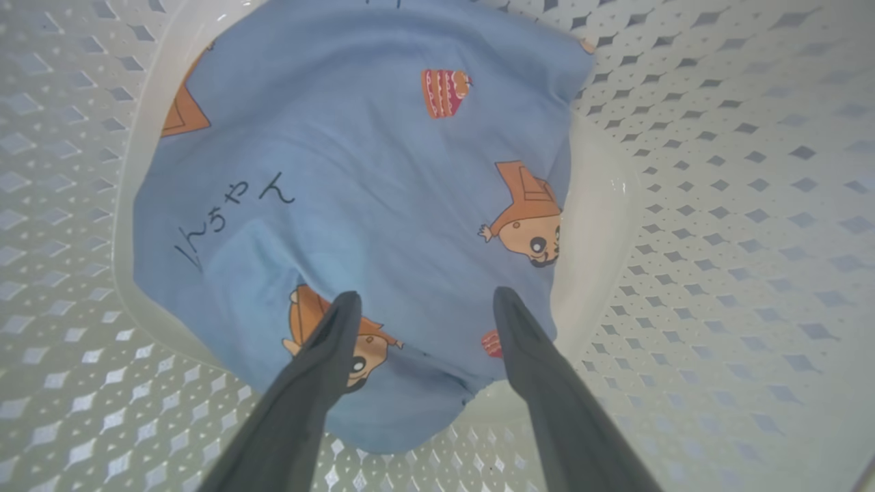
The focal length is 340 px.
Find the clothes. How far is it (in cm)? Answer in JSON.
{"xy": [383, 171], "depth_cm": 11.9}
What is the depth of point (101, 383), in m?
0.12
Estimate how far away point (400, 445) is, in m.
0.15
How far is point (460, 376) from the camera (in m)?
0.15
